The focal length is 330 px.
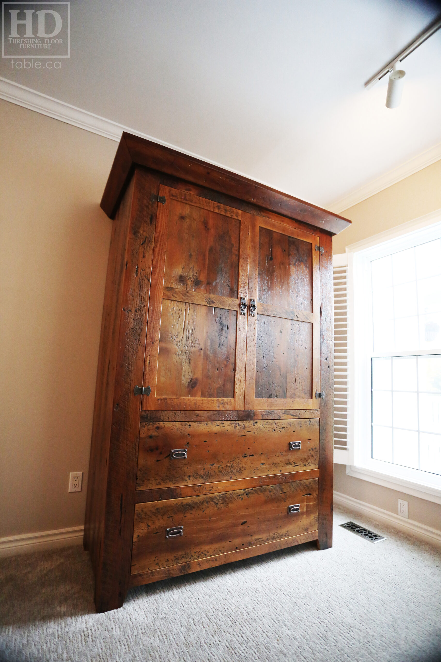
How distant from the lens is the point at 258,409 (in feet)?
6.18

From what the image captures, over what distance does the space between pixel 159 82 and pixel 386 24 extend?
124cm

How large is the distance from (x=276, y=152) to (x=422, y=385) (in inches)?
83.6

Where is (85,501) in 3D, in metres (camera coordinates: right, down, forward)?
(-0.84, 1.06, 2.04)

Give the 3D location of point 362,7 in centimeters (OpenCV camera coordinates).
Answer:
(67, -152, 154)

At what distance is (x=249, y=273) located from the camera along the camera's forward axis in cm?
195

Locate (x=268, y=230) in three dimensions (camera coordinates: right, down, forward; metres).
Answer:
(0.30, -0.63, 2.07)

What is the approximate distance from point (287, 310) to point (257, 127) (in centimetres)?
135

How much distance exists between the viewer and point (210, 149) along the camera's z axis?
8.40ft

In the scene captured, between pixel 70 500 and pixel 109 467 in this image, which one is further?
pixel 70 500

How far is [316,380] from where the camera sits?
2.13 m

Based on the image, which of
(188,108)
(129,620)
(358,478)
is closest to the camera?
(129,620)

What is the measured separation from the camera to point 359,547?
6.88ft

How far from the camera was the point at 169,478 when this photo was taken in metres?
1.59

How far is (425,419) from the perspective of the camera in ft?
7.96

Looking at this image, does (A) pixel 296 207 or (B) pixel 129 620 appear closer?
(B) pixel 129 620

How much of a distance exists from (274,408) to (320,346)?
56cm

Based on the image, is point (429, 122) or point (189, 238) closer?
point (189, 238)

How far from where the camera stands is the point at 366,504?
8.66ft

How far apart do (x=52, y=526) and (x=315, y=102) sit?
3.08 metres

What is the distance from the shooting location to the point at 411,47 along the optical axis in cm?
169

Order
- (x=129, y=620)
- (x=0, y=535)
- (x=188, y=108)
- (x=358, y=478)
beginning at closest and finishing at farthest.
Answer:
1. (x=129, y=620)
2. (x=0, y=535)
3. (x=188, y=108)
4. (x=358, y=478)

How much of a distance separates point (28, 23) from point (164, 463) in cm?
239
